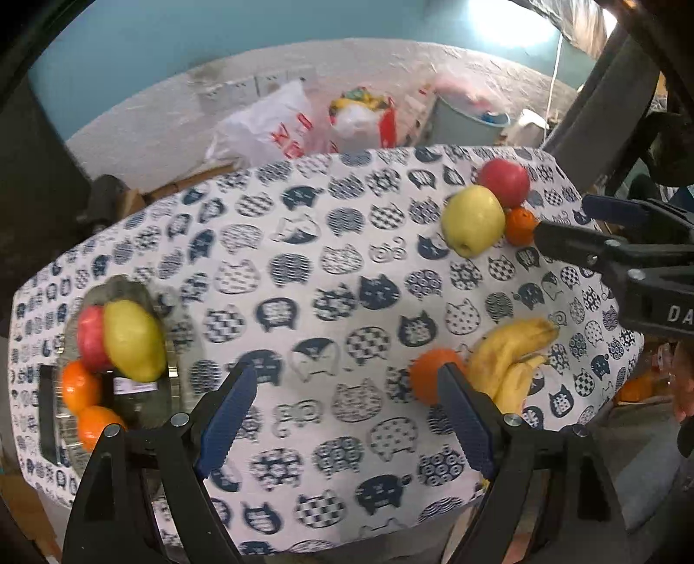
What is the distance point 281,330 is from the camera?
0.23m

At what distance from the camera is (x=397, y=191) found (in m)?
0.29

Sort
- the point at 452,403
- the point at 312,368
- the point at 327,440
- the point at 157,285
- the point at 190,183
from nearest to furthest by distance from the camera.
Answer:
the point at 452,403, the point at 327,440, the point at 312,368, the point at 157,285, the point at 190,183

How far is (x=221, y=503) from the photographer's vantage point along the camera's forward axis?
0.525 feet

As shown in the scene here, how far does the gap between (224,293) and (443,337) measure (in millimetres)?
210

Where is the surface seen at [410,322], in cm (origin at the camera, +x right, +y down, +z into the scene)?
(6.1, 2.8, 24.5)

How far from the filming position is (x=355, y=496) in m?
0.17

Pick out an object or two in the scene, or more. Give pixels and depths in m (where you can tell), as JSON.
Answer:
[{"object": "dark phone", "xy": [46, 412]}, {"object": "glass plate", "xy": [174, 378]}, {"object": "yellow pear", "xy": [132, 339], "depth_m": 0.171}, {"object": "red apple", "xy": [89, 339]}]

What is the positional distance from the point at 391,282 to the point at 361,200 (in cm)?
10.3

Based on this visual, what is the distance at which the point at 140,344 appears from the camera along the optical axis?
6.91 inches

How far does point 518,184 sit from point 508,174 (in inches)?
0.69

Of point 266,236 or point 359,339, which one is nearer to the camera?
point 359,339

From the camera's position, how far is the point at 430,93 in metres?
0.58

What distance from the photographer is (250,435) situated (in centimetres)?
18.2

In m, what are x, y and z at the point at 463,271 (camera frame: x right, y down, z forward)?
(0.130, -0.023, 0.273)

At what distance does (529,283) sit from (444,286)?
0.12 m

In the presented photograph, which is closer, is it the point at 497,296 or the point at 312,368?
the point at 312,368

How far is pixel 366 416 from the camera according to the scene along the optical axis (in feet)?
0.68
